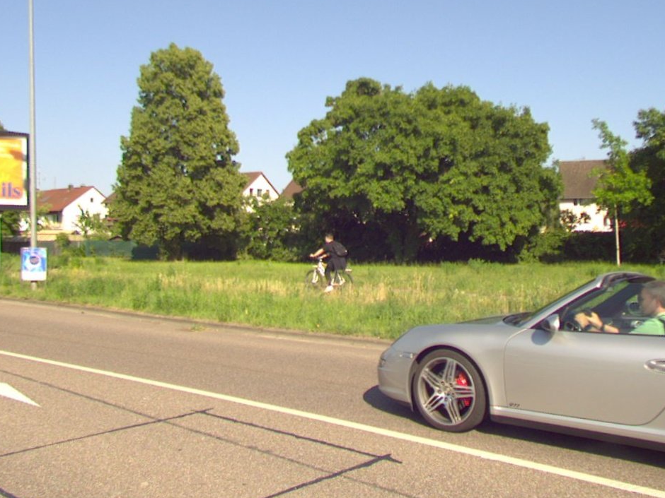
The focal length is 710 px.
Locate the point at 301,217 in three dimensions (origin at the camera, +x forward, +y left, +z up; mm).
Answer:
(51149, 2214, 2196)

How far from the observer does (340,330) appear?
11.1 m

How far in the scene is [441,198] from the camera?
3605cm

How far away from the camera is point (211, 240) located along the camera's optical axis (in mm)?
52579

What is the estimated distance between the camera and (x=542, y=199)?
37.6m

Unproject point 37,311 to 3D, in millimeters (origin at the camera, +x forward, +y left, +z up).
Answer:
(16302, 6806, -1407)

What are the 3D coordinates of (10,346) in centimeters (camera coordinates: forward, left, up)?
(1058, 481, -141)

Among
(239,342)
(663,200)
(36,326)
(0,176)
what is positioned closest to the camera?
(239,342)

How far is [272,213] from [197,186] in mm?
6671

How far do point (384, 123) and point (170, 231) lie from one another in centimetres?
1777

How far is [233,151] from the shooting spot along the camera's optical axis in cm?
5003

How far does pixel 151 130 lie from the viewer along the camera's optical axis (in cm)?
4790

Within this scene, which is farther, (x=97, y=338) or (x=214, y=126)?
(x=214, y=126)

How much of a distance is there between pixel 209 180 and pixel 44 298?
3130 cm

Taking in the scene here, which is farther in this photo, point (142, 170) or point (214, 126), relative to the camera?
point (142, 170)

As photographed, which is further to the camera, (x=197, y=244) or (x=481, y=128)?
(x=197, y=244)

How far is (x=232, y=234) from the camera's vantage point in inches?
2056

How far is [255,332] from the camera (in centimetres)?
1214

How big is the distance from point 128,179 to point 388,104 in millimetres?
19977

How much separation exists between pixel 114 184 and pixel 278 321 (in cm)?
3868

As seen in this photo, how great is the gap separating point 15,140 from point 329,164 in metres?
17.5

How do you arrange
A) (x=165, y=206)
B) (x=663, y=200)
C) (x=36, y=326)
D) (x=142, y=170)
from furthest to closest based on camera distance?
(x=142, y=170), (x=165, y=206), (x=663, y=200), (x=36, y=326)

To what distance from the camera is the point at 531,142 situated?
36685 millimetres
